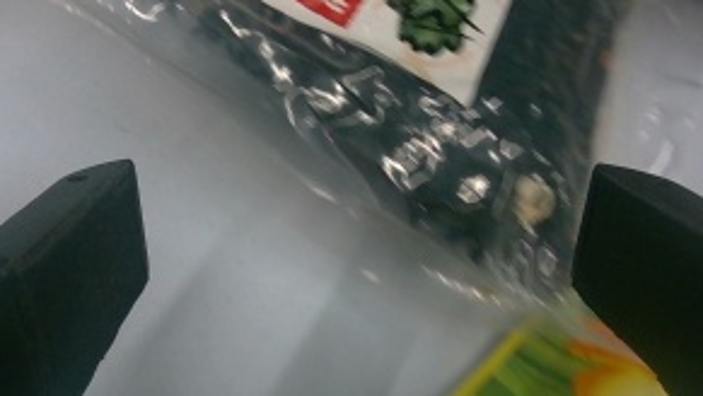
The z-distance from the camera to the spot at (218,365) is 11.4 centimetres.
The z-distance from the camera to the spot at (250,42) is 13.7 centimetres.
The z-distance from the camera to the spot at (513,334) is 13.6 centimetres.
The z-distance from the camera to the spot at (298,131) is 14.5 centimetres.
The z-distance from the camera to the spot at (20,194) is 11.7 centimetres.
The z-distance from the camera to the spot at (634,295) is 8.4 centimetres.
